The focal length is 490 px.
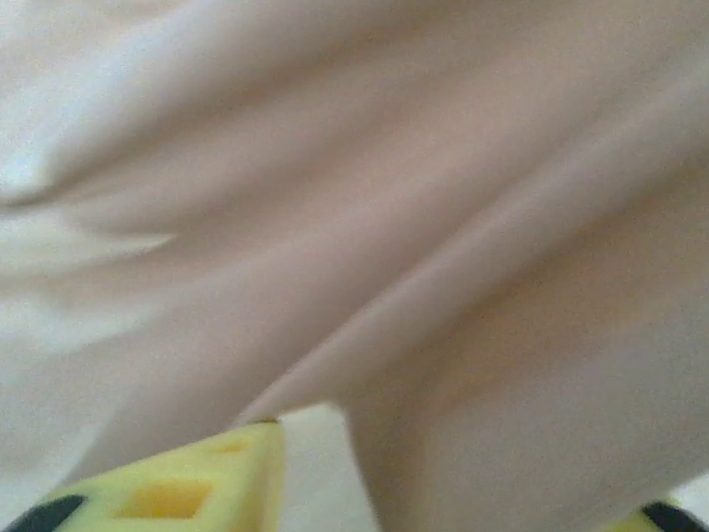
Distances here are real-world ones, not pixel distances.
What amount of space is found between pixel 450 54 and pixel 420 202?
0.178 feet

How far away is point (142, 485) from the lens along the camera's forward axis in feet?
0.22

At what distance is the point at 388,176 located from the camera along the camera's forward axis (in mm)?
156

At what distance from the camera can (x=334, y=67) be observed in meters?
0.17

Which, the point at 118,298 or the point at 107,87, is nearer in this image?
the point at 118,298

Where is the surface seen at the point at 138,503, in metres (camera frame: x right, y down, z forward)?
(-0.028, 0.031, 0.063)

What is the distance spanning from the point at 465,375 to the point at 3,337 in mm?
144

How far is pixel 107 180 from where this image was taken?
16.5cm

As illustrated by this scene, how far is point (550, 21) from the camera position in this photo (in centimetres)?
16.1

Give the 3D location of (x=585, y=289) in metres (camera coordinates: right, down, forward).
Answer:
(0.058, 0.006, 0.122)

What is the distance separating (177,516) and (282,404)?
0.07 m

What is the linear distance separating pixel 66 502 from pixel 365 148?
126mm

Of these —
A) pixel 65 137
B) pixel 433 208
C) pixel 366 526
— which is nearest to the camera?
pixel 366 526

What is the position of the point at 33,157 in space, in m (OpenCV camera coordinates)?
(-0.114, -0.038, 0.170)

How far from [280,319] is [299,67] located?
88mm

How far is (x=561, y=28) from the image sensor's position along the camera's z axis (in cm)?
16.0

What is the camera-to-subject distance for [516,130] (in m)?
0.15

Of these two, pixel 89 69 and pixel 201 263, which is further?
pixel 89 69

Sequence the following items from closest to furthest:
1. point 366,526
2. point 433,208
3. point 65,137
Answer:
point 366,526
point 433,208
point 65,137

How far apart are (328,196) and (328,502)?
8.9 cm

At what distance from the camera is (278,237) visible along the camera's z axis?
15.4 centimetres

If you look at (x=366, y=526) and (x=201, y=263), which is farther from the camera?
(x=201, y=263)

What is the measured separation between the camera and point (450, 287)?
5.08 inches
